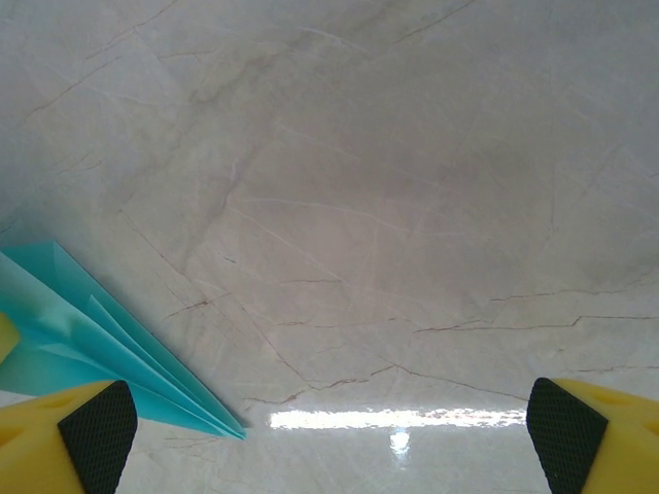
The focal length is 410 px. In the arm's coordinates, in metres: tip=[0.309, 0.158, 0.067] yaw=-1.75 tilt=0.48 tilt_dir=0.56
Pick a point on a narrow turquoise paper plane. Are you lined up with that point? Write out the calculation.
Narrow turquoise paper plane: at (80, 339)
Where the gripper would land: (383, 328)
Gap right in the image ≈ -0.140 m
Gap up in the image ≈ -0.016 m
Image right, in the arm's axes = (cos(yaw), sin(yaw)) = (cos(-1.75), sin(-1.75)) = (-0.178, -0.984)
Image up, in the arm's axes = (-sin(yaw), cos(yaw)) = (0.984, -0.178)
Move = gap right × image right + gap up × image up = -0.140 × (-0.178, -0.984) + (-0.016) × (0.984, -0.178) = (0.009, 0.141) m
New position = tip + move = (0.309, 0.158) + (0.009, 0.141) = (0.318, 0.299) m
Distance to move = √(0.009² + 0.141²) = 0.141 m
Lined up (within 0.02 m)? 0.141 ≥ 0.02, so no
